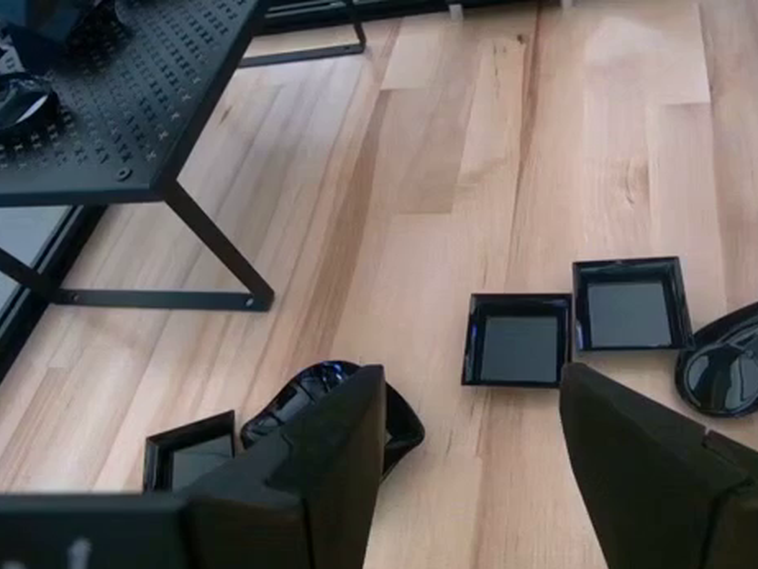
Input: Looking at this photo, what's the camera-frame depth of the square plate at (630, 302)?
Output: Approximately 31.9 cm.
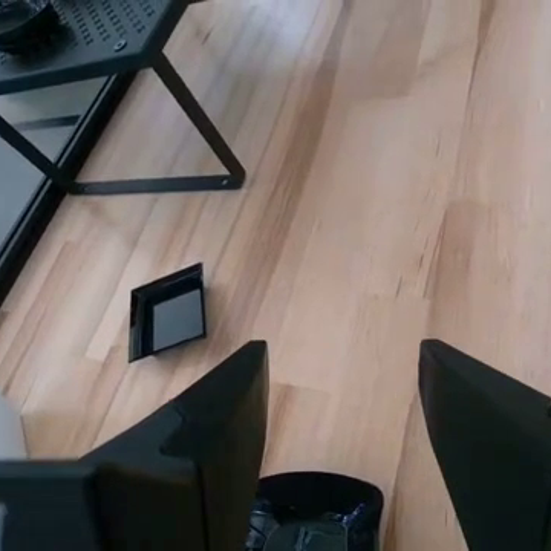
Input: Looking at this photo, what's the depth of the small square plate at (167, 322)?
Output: Approximately 36.2 cm.
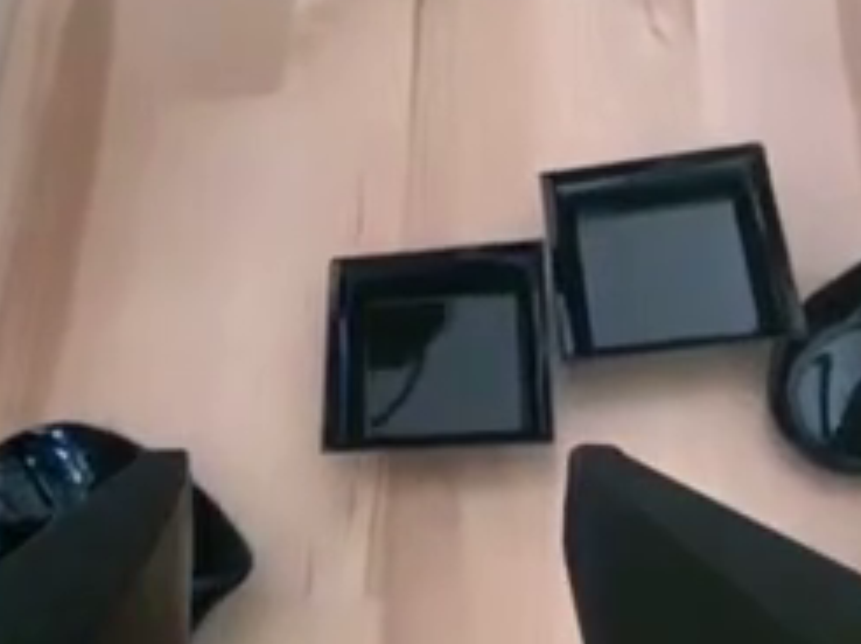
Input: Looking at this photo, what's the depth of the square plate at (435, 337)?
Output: Approximately 32.8 cm.
